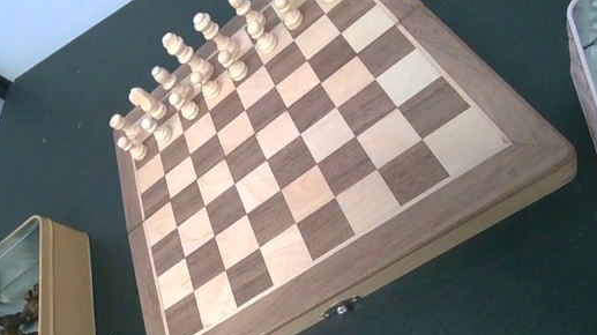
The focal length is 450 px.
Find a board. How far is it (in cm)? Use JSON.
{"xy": [368, 147], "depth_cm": 28.3}
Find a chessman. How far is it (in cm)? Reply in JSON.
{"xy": [179, 90], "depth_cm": 41.1}
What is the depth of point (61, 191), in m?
0.556
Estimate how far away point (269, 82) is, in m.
0.359
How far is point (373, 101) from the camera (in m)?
0.293
